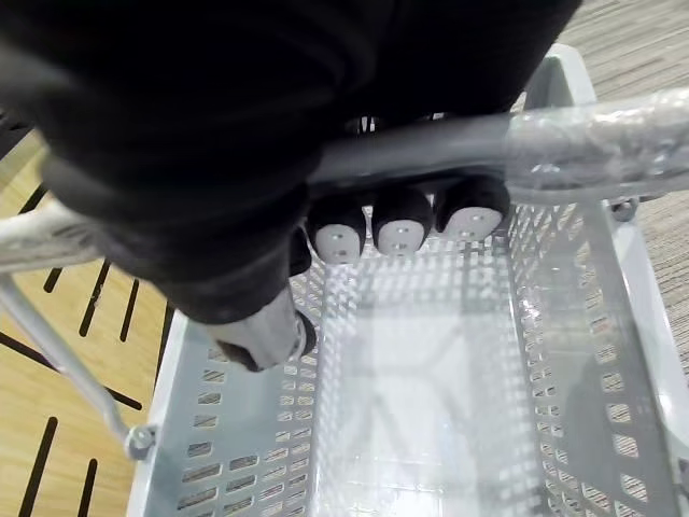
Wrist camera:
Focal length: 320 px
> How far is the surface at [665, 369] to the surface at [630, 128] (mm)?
102 millimeters.
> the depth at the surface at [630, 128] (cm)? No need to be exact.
7 centimeters.
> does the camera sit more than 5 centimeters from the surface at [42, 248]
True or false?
True.
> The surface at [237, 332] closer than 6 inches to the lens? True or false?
True.
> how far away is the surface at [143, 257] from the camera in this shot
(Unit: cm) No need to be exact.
6 centimeters.
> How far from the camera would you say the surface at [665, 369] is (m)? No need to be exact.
0.12 meters.
